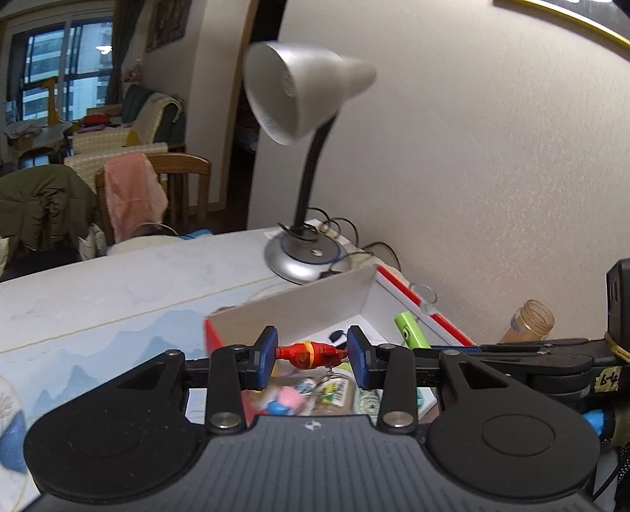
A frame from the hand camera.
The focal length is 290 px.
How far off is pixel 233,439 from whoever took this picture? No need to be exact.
~5 cm
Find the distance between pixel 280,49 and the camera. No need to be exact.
~26 cm
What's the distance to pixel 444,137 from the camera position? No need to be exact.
~54 cm
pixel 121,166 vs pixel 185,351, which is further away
Pixel 121,166
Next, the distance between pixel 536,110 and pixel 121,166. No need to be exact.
~118 cm
